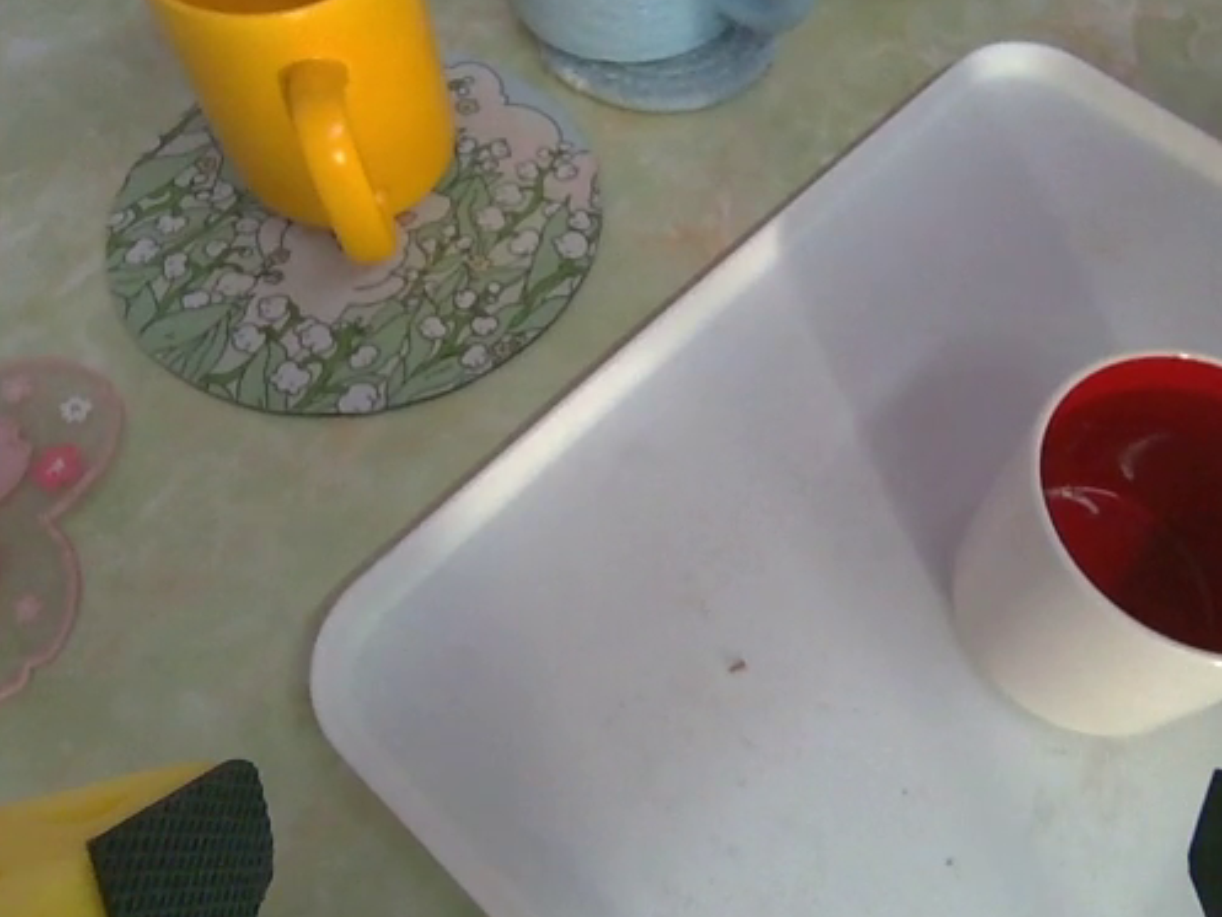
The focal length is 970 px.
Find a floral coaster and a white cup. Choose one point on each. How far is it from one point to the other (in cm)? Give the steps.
Floral coaster: at (242, 298), depth ≈ 34.0 cm
White cup: at (1171, 549), depth ≈ 29.6 cm
Gap in the image plane ≈ 32.0 cm
Depth gap = 34.0 - 29.6 = 4.4 cm
Total distance = √(gap in the image plane² + depth gap²) = √(32.0² + 4.4²) = 32.3 cm
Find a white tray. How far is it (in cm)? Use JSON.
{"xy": [652, 684], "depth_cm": 28.2}
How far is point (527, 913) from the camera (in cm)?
25.2
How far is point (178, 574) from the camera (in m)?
0.295
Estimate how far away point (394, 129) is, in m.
0.320
